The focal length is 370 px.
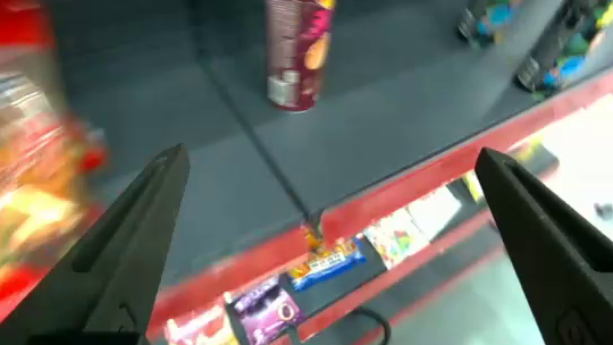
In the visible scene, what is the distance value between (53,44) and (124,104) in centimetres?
9.6

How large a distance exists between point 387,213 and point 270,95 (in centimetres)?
20.8

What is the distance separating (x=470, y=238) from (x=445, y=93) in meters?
0.983

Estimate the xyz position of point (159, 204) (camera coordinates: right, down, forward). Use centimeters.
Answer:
(-4.0, 0.9, 10.2)

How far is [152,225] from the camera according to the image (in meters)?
0.098

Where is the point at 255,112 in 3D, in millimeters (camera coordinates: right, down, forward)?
(-64, -75, 474)

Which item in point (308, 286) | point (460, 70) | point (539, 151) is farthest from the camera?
point (539, 151)

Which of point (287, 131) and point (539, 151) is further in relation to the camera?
point (539, 151)

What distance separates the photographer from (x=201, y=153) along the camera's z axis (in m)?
0.427

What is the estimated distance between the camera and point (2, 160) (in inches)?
11.58

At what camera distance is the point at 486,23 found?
579 millimetres

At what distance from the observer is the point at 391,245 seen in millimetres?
826

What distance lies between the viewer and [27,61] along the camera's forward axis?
0.317m

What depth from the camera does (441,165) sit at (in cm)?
44.7

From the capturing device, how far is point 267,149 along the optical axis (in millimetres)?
438

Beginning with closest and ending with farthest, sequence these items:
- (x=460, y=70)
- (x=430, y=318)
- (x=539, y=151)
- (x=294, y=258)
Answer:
1. (x=294, y=258)
2. (x=460, y=70)
3. (x=539, y=151)
4. (x=430, y=318)

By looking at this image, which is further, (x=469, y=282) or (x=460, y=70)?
(x=469, y=282)

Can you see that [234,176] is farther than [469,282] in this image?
No

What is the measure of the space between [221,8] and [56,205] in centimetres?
33.1

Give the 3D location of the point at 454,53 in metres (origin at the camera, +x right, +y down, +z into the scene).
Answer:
(0.231, -0.185, 0.585)

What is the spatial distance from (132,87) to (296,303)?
0.490 metres

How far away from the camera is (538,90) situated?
1.768 ft

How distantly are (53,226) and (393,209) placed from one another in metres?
0.331
